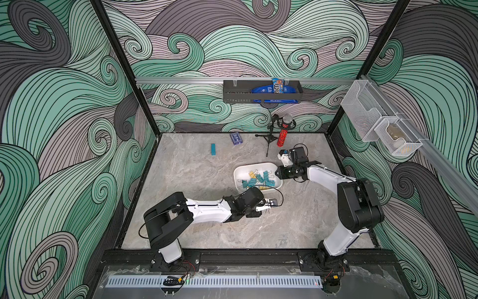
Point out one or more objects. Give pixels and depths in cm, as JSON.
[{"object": "blue card box", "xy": [236, 139], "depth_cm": 118.3}, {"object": "black left corner post", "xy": [134, 79], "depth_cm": 95.0}, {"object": "black microphone tripod stand", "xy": [276, 121], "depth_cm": 98.0}, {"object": "blue package in shelf", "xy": [265, 89], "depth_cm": 94.7}, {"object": "red glitter microphone", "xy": [287, 119], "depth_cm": 92.2}]
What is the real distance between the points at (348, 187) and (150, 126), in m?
1.144
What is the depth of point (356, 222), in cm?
46.7
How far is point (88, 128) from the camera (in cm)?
69.5
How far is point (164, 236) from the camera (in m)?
0.436
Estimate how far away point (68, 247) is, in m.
0.608
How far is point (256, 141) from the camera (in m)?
1.199
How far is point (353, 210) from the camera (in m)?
0.475
